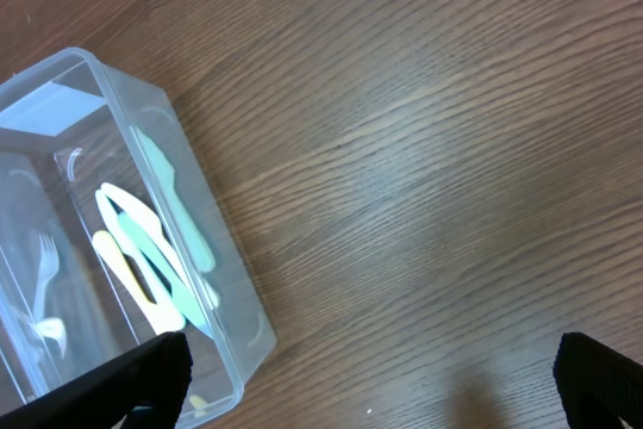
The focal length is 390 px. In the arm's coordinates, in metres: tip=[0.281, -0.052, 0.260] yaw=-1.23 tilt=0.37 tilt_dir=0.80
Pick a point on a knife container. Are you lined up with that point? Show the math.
Knife container: at (232, 303)
Going straight down, the gripper lands at: (417, 222)
Gap right in the image ≈ -0.174 m
Gap up in the image ≈ -0.081 m
Image right, in the arm's axes = (cos(yaw), sin(yaw)) = (cos(-1.23), sin(-1.23)) = (0.334, -0.942)
Image up, in the arm's axes = (-sin(yaw), cos(yaw)) = (0.942, 0.334)
Move = gap right * image right + gap up * image up = -0.174 * (0.334, -0.942) + (-0.081) * (0.942, 0.334) = (-0.134, 0.137) m
New position = tip + move = (0.281, -0.052) + (-0.134, 0.137) = (0.147, 0.085) m
Distance to move = sqrt((-0.134)^2 + 0.137^2) = 0.192 m
Lined up (within 0.02 m)? 0.192 >= 0.02, so no
